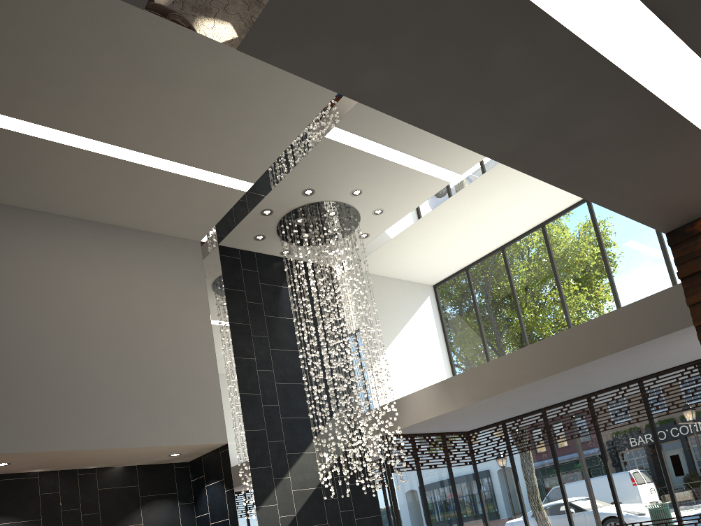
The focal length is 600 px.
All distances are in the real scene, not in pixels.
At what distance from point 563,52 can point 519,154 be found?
60 cm

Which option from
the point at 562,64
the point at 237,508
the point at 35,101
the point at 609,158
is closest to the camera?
the point at 562,64

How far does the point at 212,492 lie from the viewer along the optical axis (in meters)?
8.32

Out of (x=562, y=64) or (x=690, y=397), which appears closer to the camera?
(x=562, y=64)

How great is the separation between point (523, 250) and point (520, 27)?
936 centimetres

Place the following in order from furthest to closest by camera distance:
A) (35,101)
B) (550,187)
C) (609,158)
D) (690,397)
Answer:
(550,187), (690,397), (35,101), (609,158)

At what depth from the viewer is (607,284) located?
390 inches

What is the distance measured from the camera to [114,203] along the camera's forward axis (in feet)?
27.0

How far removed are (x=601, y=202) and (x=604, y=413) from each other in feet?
22.8

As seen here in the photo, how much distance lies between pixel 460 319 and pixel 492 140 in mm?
9529

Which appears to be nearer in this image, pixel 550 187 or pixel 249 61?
pixel 249 61

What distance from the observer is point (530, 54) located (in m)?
2.40

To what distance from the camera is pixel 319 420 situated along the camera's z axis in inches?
331

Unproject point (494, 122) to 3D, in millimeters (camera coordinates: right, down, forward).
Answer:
(597, -563, 2713)

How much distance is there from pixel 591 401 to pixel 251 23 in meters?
9.20

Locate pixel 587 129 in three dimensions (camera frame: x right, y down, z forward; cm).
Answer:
(105, -57, 288)

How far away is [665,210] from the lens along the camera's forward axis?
381 centimetres

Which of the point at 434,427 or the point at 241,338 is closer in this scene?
the point at 241,338

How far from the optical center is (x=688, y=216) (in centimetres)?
394

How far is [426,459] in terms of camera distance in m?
10.3

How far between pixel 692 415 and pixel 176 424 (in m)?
7.32

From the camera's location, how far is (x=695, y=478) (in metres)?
8.23

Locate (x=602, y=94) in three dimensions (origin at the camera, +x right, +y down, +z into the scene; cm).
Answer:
(102, -66, 268)
